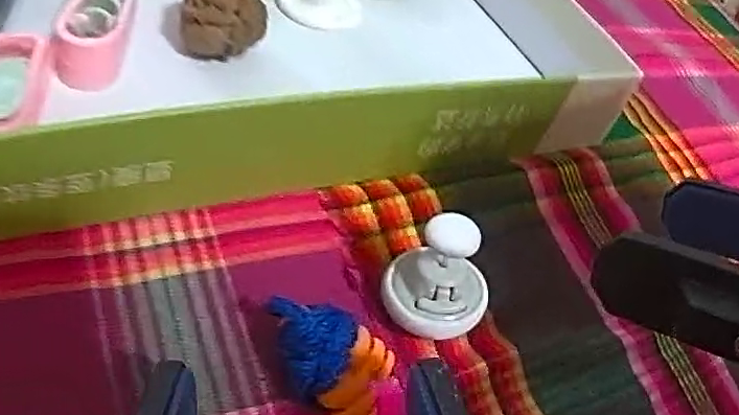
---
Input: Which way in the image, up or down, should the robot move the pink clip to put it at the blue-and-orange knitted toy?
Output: Down
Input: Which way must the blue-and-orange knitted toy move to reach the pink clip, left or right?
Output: Left
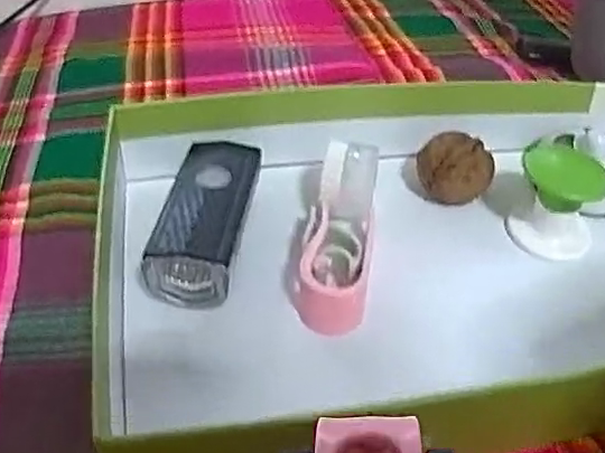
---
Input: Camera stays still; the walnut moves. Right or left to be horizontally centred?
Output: Left
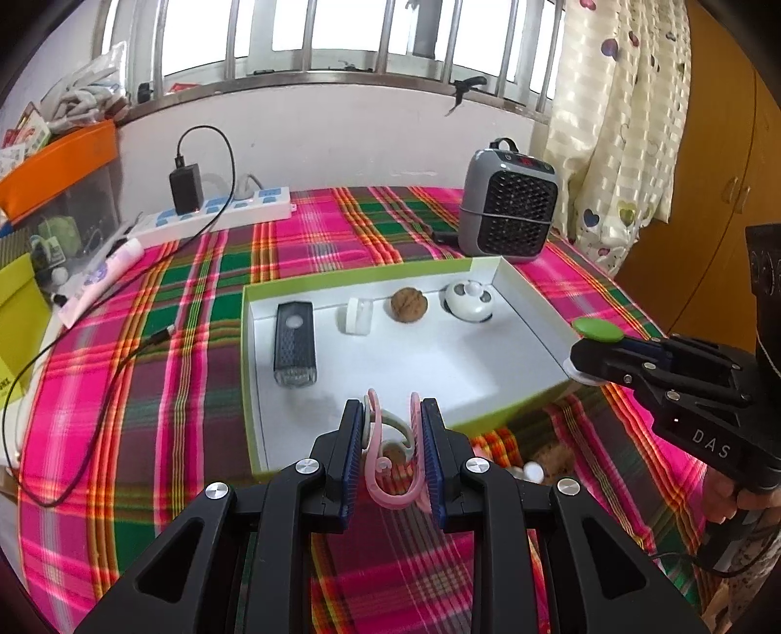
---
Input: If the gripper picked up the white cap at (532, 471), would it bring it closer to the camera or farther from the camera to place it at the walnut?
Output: Farther
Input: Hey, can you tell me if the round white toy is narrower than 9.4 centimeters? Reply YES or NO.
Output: YES
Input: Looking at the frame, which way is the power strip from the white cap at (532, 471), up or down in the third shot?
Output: Up
